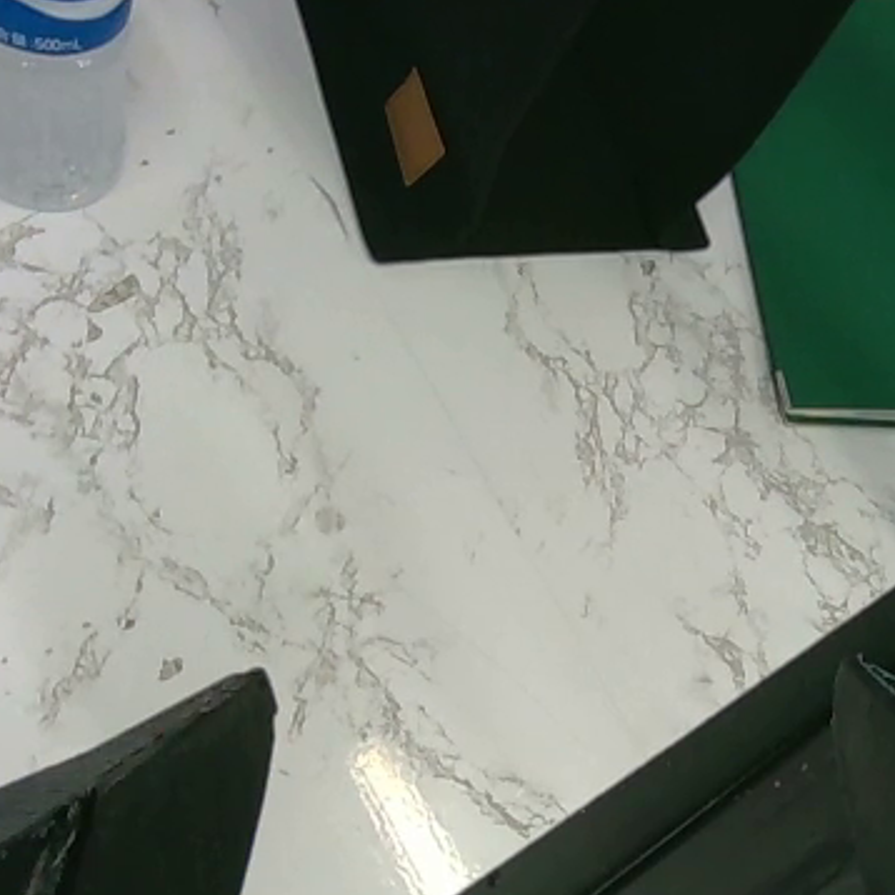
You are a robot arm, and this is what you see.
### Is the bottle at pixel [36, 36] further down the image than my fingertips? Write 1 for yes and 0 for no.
0

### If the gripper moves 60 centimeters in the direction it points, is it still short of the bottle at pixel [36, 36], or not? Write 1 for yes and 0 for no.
0

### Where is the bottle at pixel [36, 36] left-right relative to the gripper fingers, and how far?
left 17.9 centimeters

